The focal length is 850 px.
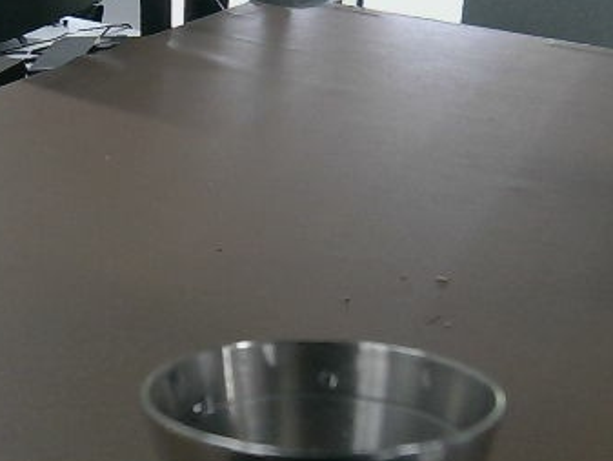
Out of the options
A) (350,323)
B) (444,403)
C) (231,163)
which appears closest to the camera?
(444,403)

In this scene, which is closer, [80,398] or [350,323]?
[80,398]

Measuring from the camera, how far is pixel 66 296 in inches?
19.07

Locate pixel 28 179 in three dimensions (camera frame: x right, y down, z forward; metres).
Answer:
(-0.210, -0.039, 0.624)

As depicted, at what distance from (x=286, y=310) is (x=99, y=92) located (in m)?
0.42

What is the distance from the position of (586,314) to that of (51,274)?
0.33 m

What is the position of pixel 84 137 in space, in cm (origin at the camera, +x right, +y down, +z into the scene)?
(-18.9, -7.9, 71.0)

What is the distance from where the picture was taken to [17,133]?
705 mm

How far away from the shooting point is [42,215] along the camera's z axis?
57.4 cm

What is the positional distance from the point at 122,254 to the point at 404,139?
33.0cm

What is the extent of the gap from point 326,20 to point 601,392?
2.713ft

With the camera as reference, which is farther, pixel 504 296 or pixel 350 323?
pixel 504 296

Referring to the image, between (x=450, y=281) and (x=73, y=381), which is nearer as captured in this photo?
(x=73, y=381)

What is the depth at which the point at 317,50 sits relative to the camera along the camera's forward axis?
3.392 feet

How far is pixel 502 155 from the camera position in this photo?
0.76 meters

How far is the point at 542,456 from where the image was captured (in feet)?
1.32

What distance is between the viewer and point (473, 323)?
1.648 feet

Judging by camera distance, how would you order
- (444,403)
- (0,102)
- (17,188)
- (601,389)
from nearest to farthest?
(444,403), (601,389), (17,188), (0,102)

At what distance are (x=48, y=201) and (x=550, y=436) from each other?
0.37 meters

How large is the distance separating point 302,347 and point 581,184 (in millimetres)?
621

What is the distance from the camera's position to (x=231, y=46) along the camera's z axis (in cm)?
101.9

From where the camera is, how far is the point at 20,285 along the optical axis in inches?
19.36

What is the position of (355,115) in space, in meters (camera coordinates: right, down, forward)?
(0.047, -0.111, 0.826)
